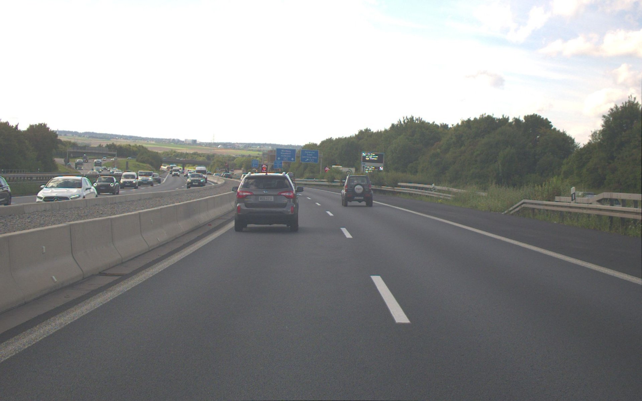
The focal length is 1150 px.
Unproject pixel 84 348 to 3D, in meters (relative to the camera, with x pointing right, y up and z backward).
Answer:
(-2.12, -1.37, -10.39)

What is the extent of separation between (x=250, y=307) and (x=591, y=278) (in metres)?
6.50

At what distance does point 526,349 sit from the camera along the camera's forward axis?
33.9ft

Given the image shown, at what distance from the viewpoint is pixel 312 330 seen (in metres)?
11.7

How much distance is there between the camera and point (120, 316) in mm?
12698

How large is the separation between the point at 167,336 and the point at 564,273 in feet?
30.2

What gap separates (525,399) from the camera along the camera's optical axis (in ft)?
26.4

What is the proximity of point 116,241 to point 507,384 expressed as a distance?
41.9 feet

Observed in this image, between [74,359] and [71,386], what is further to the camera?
[74,359]

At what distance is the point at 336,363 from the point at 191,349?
154 cm

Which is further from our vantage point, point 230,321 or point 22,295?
point 22,295

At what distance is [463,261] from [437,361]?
11.8 metres

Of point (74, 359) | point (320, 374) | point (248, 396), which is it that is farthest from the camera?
point (74, 359)

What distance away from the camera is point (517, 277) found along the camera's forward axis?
58.6 feet

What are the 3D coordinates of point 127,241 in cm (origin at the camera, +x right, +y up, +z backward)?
(-361, -84, -2162)

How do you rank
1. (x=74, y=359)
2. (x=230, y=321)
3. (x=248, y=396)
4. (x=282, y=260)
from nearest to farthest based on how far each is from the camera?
(x=248, y=396), (x=74, y=359), (x=230, y=321), (x=282, y=260)

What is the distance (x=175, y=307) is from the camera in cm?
1365

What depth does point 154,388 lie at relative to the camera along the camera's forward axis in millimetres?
8380

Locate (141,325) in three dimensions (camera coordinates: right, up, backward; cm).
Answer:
(-185, -134, -1195)

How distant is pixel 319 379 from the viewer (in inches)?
348

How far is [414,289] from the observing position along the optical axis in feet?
52.4

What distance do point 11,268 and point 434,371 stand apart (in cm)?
641

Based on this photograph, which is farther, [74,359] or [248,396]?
[74,359]
